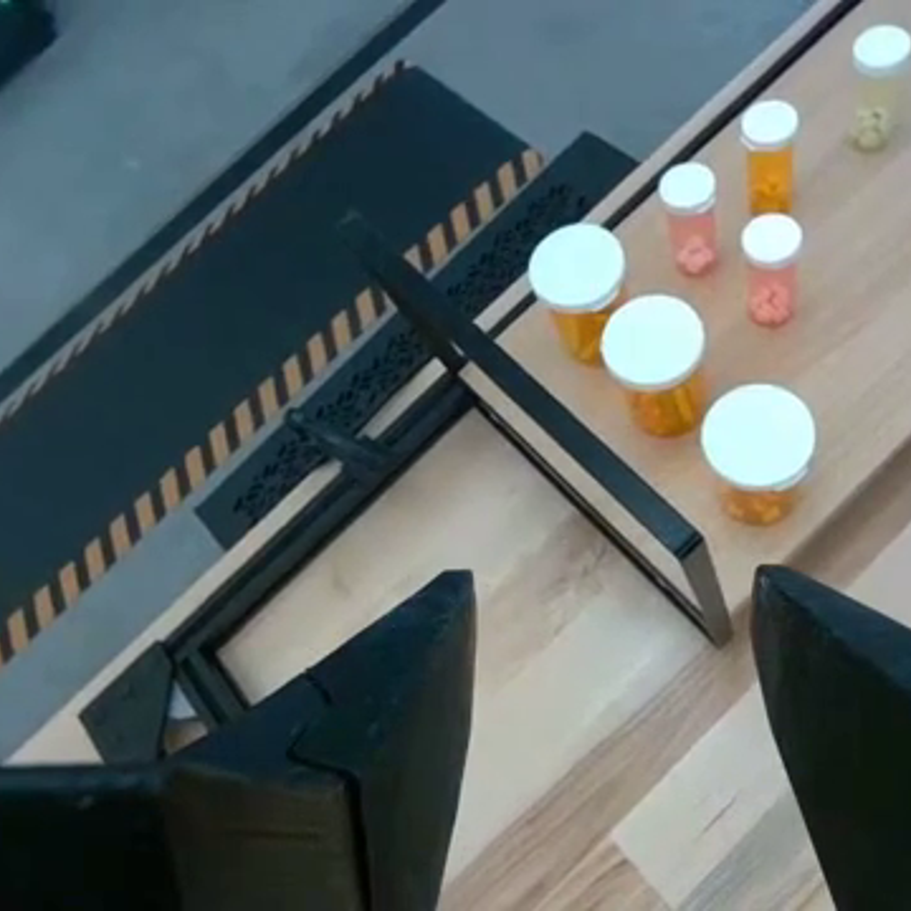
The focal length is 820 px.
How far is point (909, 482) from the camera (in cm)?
42.1
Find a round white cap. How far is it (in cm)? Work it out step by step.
Pixel: (575, 261)
Endpoints: (530, 266), (623, 266)
Apparent size = 623 - 530 = 93 px
Real size ~ 4.4 cm
Depth = focal length * real size / apparent size = 820 * 4.4 / 93 = 38.8 cm
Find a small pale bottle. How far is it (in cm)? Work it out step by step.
Pixel: (656, 340)
Endpoints: (608, 365), (699, 365)
Apparent size = 699 - 608 = 91 px
Real size ~ 3.9 cm
Depth = focal length * real size / apparent size = 820 * 3.9 / 91 = 35.1 cm
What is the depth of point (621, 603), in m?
0.435
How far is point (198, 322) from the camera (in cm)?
169.2
